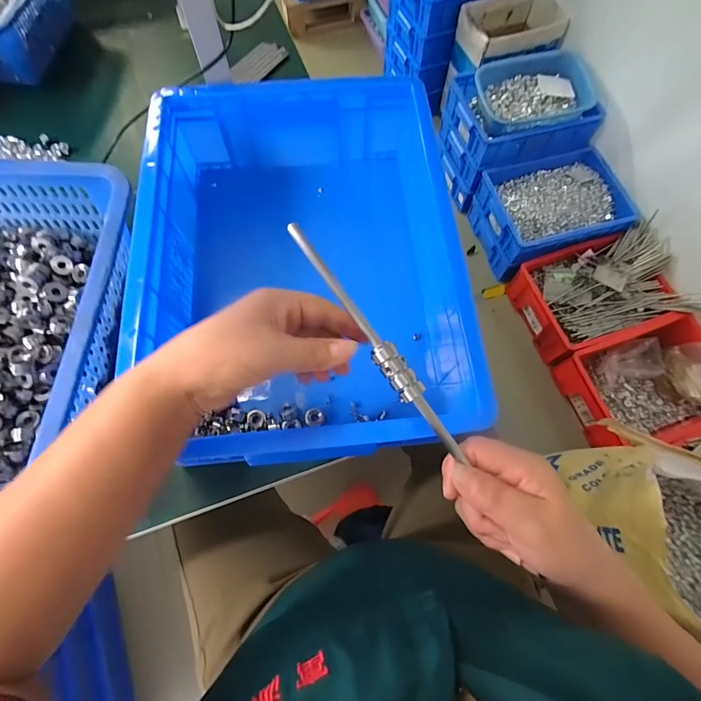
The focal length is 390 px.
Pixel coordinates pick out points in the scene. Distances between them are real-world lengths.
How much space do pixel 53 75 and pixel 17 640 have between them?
753mm

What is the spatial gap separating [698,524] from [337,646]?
36.05 inches

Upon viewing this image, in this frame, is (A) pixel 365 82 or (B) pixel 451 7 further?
(B) pixel 451 7

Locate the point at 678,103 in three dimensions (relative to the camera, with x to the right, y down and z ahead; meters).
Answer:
(0.965, -0.727, 1.139)

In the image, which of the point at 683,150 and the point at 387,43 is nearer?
the point at 683,150

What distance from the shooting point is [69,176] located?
0.40 meters

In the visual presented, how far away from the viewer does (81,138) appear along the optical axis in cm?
56.2

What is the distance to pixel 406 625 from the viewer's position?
9.06 inches

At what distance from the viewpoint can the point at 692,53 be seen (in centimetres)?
106.6

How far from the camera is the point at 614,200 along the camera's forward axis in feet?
4.38

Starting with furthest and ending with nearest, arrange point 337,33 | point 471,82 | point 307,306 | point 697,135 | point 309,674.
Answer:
1. point 337,33
2. point 471,82
3. point 697,135
4. point 307,306
5. point 309,674

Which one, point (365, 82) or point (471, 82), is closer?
point (365, 82)

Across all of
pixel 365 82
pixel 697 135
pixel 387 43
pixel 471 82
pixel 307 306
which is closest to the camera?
pixel 307 306

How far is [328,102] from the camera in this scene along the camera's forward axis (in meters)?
0.46

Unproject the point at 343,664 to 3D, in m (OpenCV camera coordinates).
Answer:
(-0.004, 0.167, 0.206)

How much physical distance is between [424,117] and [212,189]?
27.9 cm

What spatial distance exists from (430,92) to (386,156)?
1.35 meters

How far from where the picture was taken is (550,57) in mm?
1277

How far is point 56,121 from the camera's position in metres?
0.57

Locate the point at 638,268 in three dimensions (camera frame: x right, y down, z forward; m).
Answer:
(0.936, -0.267, 1.258)

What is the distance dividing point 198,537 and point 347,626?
16.17 inches

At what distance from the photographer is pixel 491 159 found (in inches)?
49.35

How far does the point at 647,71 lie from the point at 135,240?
1610 millimetres
